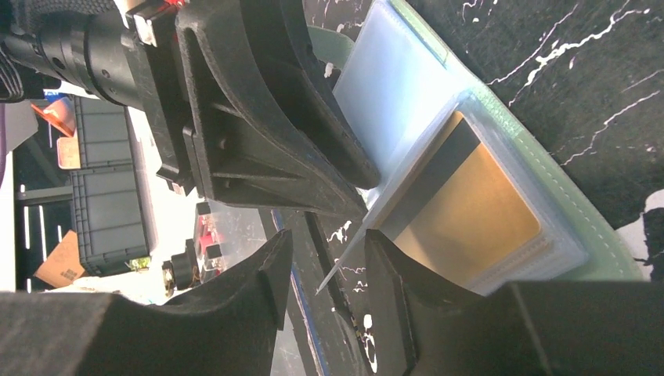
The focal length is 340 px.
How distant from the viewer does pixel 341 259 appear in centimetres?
25.3

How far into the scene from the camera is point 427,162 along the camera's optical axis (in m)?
0.16

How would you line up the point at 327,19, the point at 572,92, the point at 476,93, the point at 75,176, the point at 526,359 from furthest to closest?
the point at 75,176, the point at 327,19, the point at 476,93, the point at 572,92, the point at 526,359

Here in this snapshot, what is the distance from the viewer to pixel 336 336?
0.962 ft

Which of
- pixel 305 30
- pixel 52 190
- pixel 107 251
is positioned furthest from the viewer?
pixel 52 190

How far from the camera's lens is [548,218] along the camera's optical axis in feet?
0.36

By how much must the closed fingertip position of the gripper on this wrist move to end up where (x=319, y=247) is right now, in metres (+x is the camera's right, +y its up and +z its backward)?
(-0.010, -0.030, -0.151)

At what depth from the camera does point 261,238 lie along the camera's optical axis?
44.0cm

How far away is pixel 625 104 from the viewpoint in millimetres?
94

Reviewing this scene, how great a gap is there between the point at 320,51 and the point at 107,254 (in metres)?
2.24

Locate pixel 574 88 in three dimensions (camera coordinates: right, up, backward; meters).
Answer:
(0.075, 0.032, -0.104)

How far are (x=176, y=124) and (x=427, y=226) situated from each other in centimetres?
12.4

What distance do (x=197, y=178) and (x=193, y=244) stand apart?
934 millimetres

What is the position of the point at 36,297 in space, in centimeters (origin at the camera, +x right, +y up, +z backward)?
(-2.9, -1.0, -3.3)

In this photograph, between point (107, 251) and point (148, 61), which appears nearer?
point (148, 61)

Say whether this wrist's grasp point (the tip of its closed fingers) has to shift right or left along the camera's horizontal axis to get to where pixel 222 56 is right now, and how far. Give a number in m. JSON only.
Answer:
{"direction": "left", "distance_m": 0.034}

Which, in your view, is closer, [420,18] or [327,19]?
[420,18]

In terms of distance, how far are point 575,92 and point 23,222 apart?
3054 millimetres

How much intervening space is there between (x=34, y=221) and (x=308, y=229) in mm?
2815

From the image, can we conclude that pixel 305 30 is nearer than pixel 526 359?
No

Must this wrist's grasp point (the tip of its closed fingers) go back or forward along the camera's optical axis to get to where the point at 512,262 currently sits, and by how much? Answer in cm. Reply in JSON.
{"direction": "back", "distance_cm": 2.3}

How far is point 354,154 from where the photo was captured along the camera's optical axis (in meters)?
0.18

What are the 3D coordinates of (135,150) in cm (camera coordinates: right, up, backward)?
(-134.5, 28.3, -229.6)

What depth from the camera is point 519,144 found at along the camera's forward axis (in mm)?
119

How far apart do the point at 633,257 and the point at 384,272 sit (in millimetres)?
73

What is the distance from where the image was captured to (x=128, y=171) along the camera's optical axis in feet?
7.29

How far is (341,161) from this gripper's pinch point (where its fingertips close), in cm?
5.1
